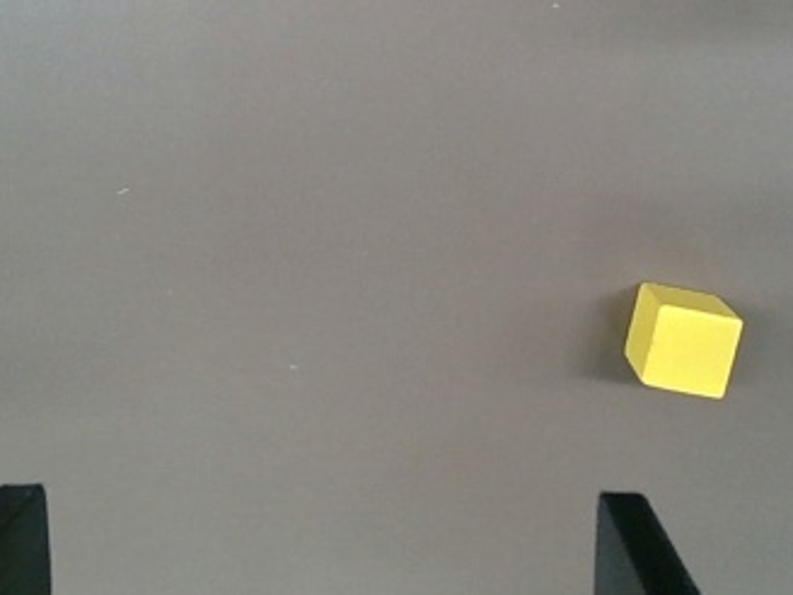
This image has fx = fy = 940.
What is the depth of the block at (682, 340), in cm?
54.0
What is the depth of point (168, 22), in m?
0.555
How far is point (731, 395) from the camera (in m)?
0.586
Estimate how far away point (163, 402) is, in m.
0.597
